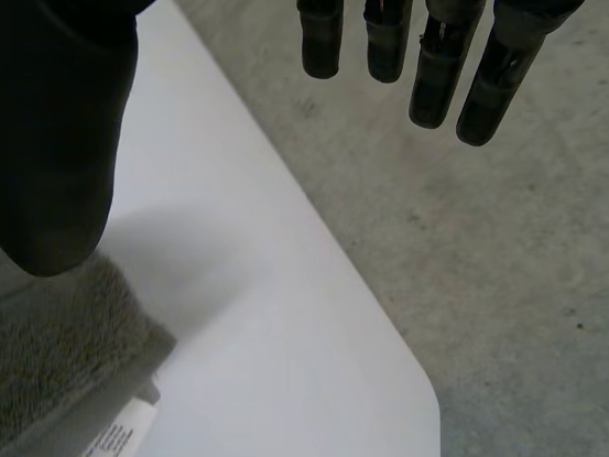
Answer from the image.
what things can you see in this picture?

robot fingers, grey fabric, tag, white table, concrete floor

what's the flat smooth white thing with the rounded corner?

it looks like a tabletop.

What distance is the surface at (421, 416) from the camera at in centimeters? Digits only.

52.9

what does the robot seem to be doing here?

handling a cloth or towel

